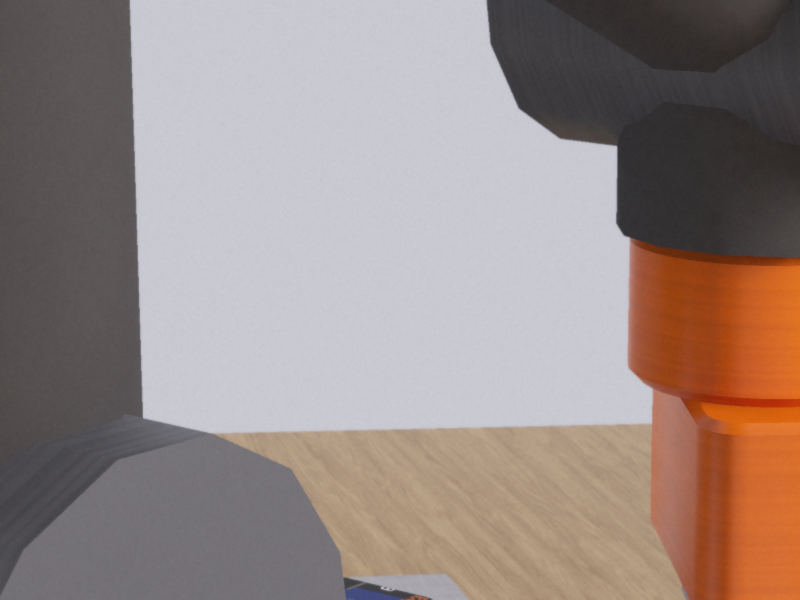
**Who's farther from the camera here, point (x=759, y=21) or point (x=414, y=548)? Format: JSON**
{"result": "point (x=414, y=548)"}

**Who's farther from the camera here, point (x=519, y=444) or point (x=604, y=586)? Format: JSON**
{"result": "point (x=519, y=444)"}

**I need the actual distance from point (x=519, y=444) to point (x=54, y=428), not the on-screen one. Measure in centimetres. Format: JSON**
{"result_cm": 496.7}

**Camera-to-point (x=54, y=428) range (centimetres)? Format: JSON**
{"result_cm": 43.2}

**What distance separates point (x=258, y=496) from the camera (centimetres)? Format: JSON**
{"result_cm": 45.1}

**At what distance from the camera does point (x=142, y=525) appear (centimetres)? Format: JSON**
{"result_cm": 42.8}

